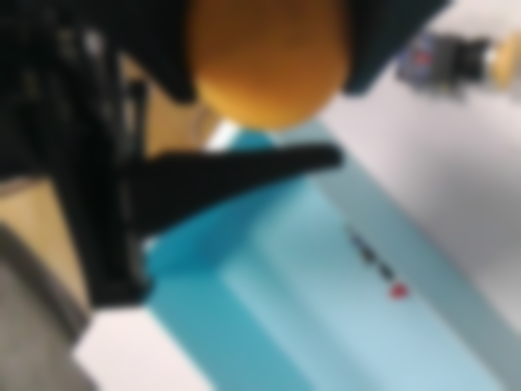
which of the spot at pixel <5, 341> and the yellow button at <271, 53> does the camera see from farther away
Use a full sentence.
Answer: Out of the spot at pixel <5, 341> and the yellow button at <271, 53>, the one further from the camera is the spot at pixel <5, 341>.
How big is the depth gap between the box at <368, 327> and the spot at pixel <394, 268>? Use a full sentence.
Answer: How much farther the box at <368, 327> is than the spot at pixel <394, 268> from the camera: 11.7 centimeters.
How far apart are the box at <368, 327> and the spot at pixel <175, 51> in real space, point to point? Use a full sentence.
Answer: The box at <368, 327> and the spot at pixel <175, 51> sit about 38.6 centimeters from each other.
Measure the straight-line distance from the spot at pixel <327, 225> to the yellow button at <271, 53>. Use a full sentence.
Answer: The distance separating the spot at pixel <327, 225> and the yellow button at <271, 53> is roughly 34.2 centimeters.
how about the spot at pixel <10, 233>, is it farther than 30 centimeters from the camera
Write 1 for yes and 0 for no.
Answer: 1
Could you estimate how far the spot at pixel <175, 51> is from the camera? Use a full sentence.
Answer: Measured from the camera, the spot at pixel <175, 51> is 8.7 centimeters away.
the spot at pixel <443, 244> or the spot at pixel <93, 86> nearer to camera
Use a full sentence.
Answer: When the spot at pixel <443, 244> and the spot at pixel <93, 86> are compared by distance to the camera, the closer is the spot at pixel <93, 86>.
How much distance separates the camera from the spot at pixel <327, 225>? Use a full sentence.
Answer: In this image, the depth of the spot at pixel <327, 225> is roughly 41.8 centimeters.
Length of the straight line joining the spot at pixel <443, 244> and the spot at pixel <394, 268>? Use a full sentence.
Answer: The spot at pixel <443, 244> and the spot at pixel <394, 268> sit about 9.5 centimeters from each other.
